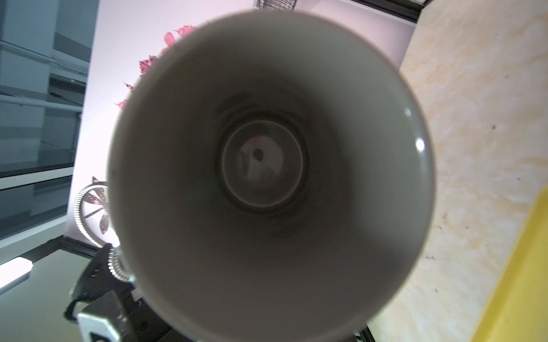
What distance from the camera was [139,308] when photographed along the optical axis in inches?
5.93

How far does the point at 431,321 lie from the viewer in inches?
10.67

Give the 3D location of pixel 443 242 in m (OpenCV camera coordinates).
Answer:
(0.266, 0.113, 0.287)

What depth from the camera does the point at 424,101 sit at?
0.408 meters

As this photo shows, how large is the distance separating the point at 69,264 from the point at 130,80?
2.088ft

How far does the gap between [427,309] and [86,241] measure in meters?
1.006

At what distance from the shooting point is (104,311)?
0.147 meters

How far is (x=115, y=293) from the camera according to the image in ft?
0.523

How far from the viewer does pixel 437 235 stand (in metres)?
0.298

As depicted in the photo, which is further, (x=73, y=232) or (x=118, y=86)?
(x=73, y=232)

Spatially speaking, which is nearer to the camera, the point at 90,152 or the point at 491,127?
the point at 491,127

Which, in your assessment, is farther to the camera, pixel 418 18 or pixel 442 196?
pixel 418 18

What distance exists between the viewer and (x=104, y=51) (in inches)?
24.60

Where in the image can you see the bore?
(267, 177)

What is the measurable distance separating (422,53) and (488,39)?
161mm

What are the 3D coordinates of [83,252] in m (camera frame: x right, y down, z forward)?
(-0.657, 0.304, 0.690)

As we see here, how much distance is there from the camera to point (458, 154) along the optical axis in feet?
0.994

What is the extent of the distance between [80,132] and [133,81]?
0.839 feet
